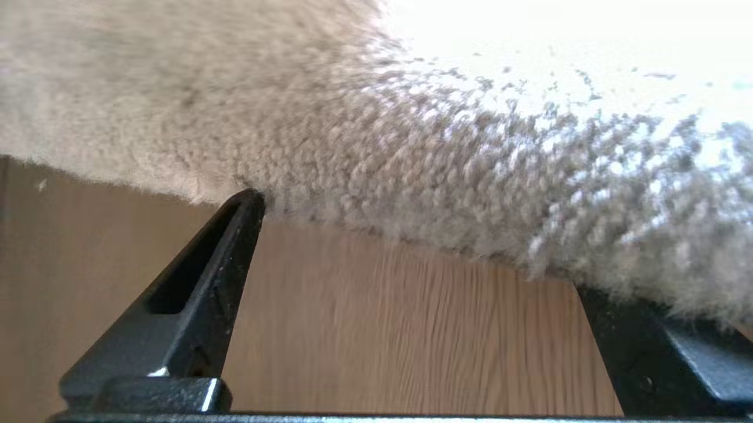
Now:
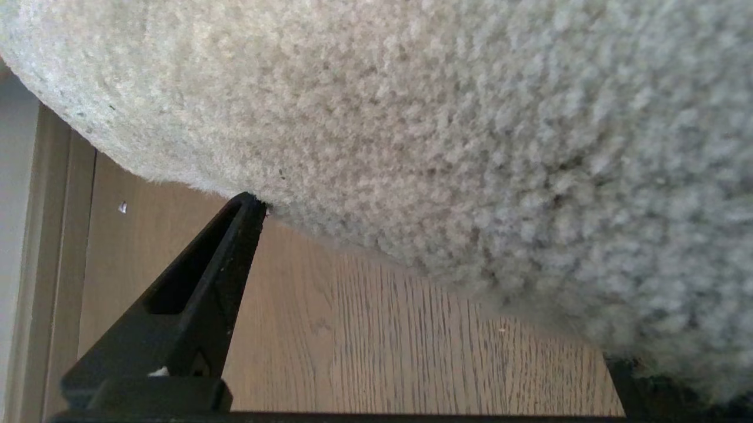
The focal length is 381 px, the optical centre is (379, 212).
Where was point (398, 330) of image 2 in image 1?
[261, 288]
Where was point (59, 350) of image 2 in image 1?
out of view
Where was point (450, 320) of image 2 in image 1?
[295, 279]
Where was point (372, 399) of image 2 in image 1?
[243, 339]
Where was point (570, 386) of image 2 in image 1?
[361, 319]
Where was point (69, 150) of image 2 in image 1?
out of view
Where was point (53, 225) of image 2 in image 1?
out of view
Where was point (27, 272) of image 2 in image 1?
out of view
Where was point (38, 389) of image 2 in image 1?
out of view
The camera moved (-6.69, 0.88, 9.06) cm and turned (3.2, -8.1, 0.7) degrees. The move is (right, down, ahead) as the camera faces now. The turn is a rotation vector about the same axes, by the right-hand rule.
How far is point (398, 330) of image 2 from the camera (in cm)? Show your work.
Same point in image 1: (261, 288)
Lens distortion: small
Without the rotation = (261, 288) rotated by (-3.2, 8.1, -0.7) degrees = (318, 309)
Parallax in x = 318 - 398 = -80 px
Pixels from centre = 318 - 379 = -61 px
Depth = (focal length × move right - pixels from centre × move ahead) / parallax = (381 × (-6.69) - (-61) × 9.06) / (-80) = (-2548.89 - (-552.66)) / (-80) = -1996.23 / (-80) = 25.0 cm
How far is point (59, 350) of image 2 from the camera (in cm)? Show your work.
Same point in image 1: out of view, so can't triangulate
Depth by eye ≈ 52.8 cm
